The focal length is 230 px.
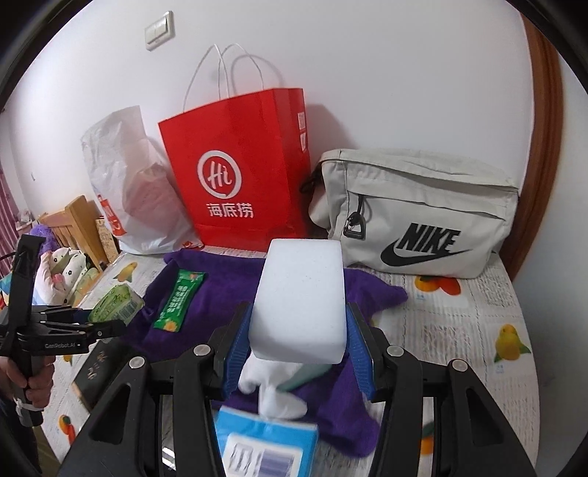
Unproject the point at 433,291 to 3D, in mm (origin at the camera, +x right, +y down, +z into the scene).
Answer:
(208, 65, 303)

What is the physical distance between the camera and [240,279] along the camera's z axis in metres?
0.357

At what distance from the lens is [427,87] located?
0.268m

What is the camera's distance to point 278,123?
10.42 inches

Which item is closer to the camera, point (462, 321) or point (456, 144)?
point (462, 321)

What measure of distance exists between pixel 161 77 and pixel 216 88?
168 mm

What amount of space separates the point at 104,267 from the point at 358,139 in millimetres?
879

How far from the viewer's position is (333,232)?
36.9 centimetres

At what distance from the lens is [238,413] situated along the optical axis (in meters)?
0.154

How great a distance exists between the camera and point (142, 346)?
26.1 cm

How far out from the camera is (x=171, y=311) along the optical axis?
312 mm

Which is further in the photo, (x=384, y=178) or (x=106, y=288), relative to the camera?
(x=106, y=288)

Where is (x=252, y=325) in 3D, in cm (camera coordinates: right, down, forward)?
(-2.3, 3.8, 10.6)

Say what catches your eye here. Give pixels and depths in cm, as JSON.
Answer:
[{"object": "grey bag", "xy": [415, 209], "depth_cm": 27.2}, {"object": "white sponge", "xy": [300, 301], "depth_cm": 11.5}]

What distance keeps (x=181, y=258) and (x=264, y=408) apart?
0.312 m

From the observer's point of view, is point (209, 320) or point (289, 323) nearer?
point (289, 323)

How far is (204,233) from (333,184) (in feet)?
0.921

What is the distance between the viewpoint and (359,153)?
279 millimetres
